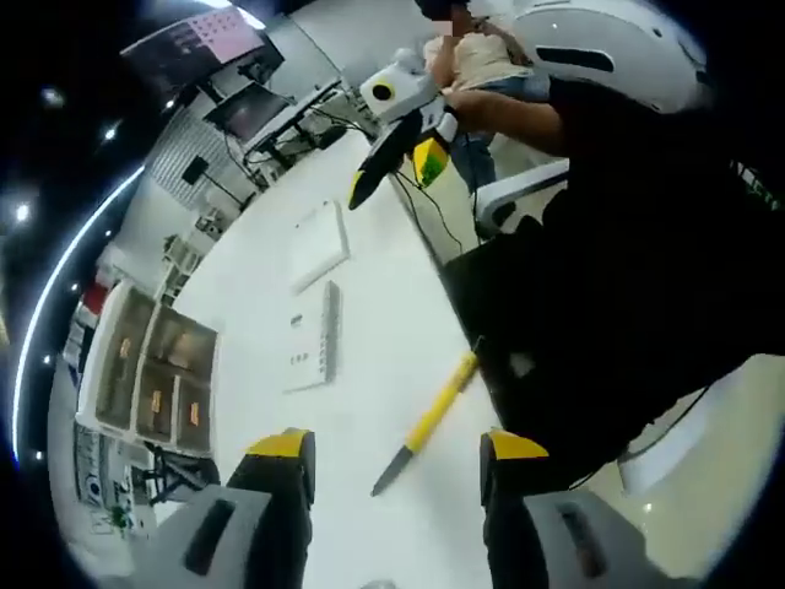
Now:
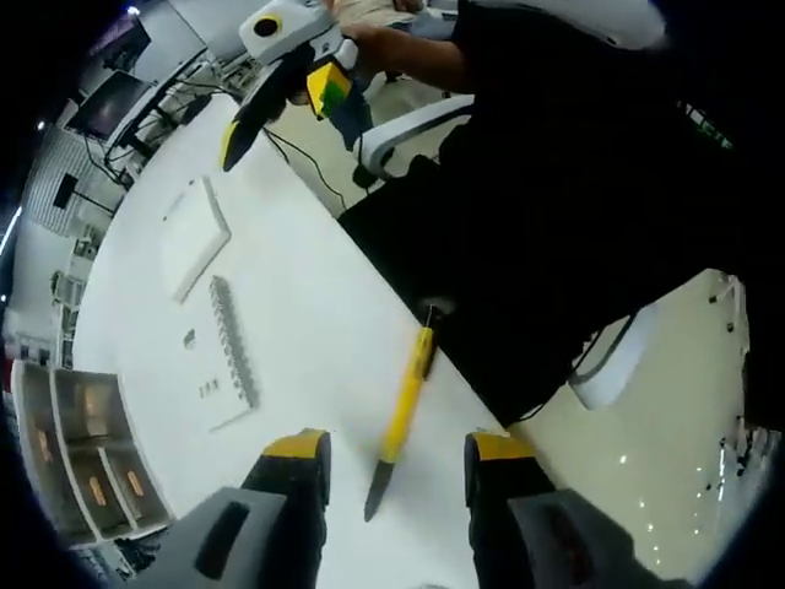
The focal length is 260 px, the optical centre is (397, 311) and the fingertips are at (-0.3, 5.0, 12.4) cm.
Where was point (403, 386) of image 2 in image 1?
[441, 393]
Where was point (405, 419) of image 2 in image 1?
[435, 417]
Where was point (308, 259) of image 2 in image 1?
[404, 287]
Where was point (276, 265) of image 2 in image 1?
[380, 286]
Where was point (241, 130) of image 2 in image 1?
[364, 179]
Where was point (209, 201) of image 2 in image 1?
[337, 223]
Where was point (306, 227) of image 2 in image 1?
[408, 263]
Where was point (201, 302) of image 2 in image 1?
[314, 298]
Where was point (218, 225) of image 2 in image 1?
[341, 244]
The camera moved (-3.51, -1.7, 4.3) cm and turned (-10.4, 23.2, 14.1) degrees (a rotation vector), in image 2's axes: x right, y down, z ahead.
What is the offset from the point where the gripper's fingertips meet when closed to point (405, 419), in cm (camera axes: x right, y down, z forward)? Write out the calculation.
Match in image 1: (435, 417)
Lens distortion: too large to triangulate
Estimated depth ≈ 13.4 cm
Right of the camera ≈ 0.4 cm
Down from the camera ≈ 5.9 cm
Offset = (right, down, depth) - fingertips = (0.4, 5.9, 13.4) - (-0.3, 5.0, 12.4) = (0.7, 0.9, 1.0) cm
Between the fingers? maybe
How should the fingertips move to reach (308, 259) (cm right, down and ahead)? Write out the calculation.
Match in image 1: (404, 287)
Lens distortion: too large to triangulate
Estimated depth ≈ 16.9 cm
Right of the camera ≈ -6.2 cm
Down from the camera ≈ -3.6 cm
Offset = (right, down, depth) - fingertips = (-6.2, -3.6, 16.9) - (-0.3, 5.0, 12.4) = (-5.9, -8.6, 4.5) cm
Between the fingers? no
